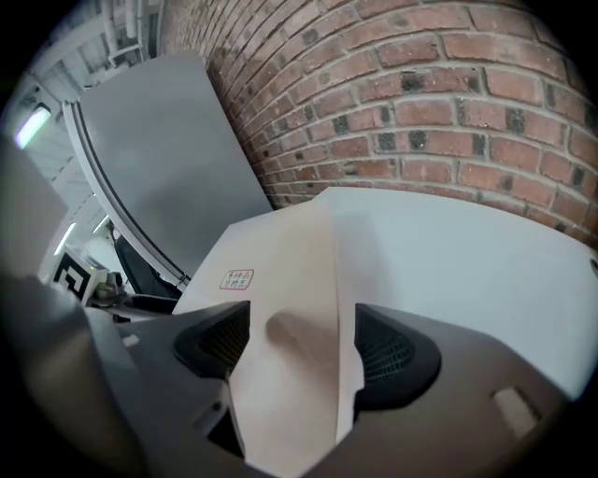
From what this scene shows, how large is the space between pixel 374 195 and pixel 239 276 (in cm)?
32.7

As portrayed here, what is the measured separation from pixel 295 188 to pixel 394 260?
18.64 inches

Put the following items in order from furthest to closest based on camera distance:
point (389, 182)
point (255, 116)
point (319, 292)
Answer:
point (255, 116) > point (389, 182) > point (319, 292)

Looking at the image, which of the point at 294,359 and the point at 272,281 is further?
the point at 272,281

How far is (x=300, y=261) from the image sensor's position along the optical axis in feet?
0.396

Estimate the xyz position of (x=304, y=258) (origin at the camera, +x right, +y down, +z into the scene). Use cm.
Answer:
(0.3, 2.0, 12.2)

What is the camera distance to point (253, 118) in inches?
16.83

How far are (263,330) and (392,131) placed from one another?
374 millimetres

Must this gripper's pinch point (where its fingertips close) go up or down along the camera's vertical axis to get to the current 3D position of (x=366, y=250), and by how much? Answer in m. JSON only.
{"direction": "up", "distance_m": 0.030}

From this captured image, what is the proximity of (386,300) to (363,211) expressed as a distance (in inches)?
7.46

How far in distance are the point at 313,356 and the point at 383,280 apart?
13.7 centimetres

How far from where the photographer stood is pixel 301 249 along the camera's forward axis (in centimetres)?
12.9

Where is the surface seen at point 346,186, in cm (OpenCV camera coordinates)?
(13.5, -14.6, 39.0)

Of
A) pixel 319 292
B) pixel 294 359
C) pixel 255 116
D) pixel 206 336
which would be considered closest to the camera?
pixel 206 336

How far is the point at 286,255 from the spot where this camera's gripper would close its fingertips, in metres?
0.042

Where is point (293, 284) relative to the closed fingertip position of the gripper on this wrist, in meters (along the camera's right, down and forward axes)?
(0.002, -0.014, 0.002)

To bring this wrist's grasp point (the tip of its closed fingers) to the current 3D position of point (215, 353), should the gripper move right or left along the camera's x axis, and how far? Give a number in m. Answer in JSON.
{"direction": "left", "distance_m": 0.033}

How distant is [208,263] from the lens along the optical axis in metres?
0.160

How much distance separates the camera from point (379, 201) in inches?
11.19

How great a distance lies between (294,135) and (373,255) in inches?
16.11

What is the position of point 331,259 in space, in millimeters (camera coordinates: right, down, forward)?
(26, 20, 116)

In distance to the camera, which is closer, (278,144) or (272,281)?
(272,281)

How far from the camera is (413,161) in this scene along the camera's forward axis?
223 mm

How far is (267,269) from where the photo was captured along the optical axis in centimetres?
12.5

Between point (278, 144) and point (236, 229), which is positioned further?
point (278, 144)

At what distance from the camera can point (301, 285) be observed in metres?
0.107

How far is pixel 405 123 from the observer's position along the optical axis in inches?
7.33
